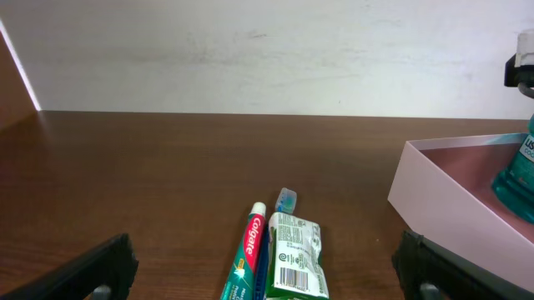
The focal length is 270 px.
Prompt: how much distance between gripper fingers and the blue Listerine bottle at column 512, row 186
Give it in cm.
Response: About 41.2 cm.

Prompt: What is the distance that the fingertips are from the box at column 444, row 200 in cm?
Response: 24.1 cm.

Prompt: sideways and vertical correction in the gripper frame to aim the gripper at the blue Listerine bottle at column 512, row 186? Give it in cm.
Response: Right 32.1 cm, down 12.4 cm.

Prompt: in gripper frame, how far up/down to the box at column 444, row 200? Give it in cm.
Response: Down 8.7 cm.

